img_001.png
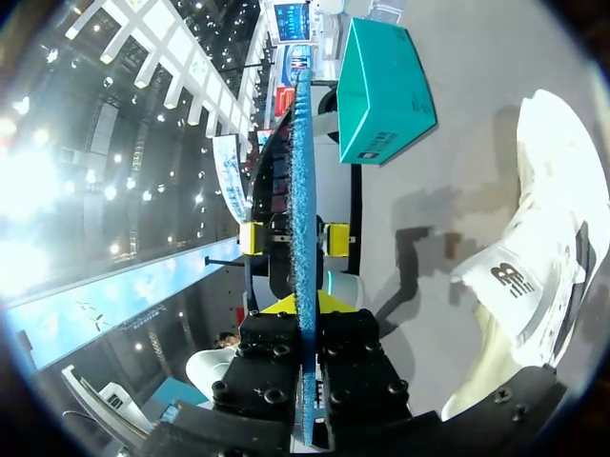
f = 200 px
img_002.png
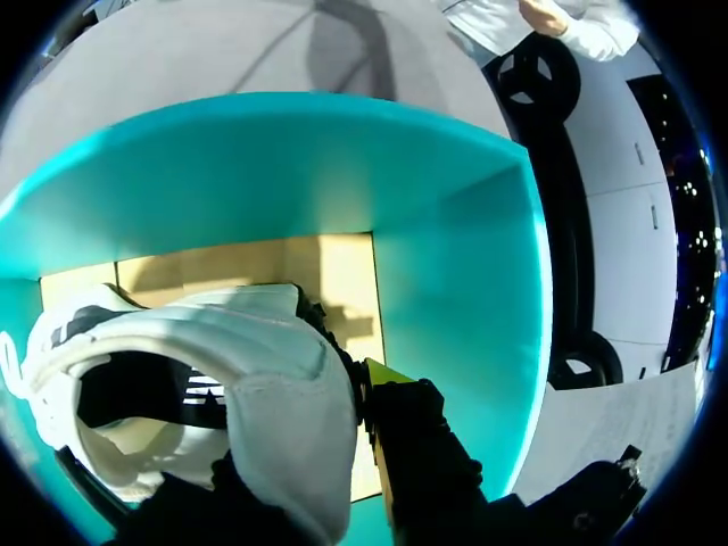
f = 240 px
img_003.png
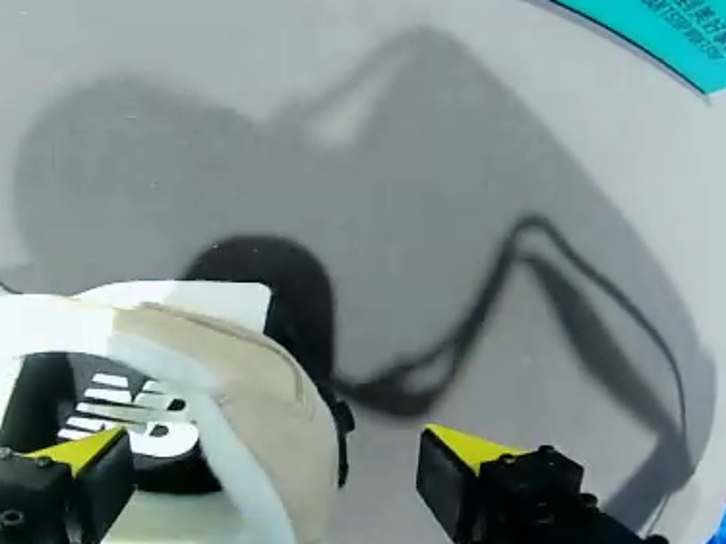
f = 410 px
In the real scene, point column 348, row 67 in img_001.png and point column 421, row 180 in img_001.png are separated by 420 millimeters, point to point.
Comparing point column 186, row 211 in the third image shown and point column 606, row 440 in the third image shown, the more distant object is point column 606, row 440 in the third image shown.
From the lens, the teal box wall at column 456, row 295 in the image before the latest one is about 106 millimeters away.
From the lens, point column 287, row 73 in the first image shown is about 5961 millimeters away.
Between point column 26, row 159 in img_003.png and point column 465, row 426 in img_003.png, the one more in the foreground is point column 26, row 159 in img_003.png.
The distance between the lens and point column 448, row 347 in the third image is 198 millimeters.
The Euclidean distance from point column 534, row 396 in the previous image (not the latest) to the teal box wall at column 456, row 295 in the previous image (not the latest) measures 59 millimeters.
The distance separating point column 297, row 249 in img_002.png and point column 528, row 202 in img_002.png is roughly 144 millimeters.
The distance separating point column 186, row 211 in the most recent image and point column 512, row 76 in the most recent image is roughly 193 millimeters.
